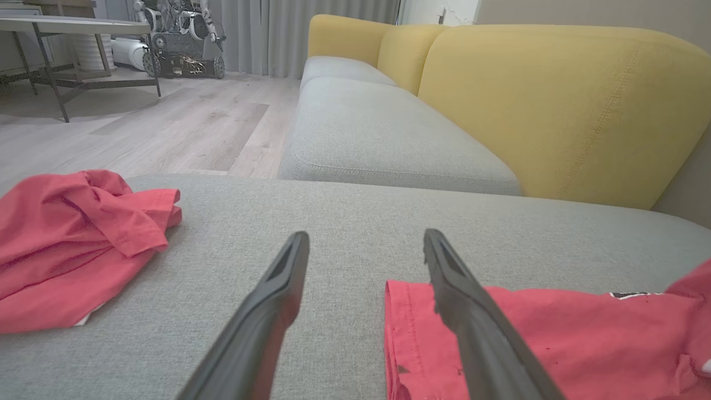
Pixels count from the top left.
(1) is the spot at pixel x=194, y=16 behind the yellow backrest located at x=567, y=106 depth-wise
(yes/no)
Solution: yes
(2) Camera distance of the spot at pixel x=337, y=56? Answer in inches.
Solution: 106.7 in
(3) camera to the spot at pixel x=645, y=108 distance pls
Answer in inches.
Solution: 20.8 in
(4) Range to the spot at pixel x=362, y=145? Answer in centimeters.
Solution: 64.9 cm
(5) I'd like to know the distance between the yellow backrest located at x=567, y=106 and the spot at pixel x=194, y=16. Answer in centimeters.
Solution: 329.3 cm
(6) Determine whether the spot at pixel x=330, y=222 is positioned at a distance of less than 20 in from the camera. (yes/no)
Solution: yes
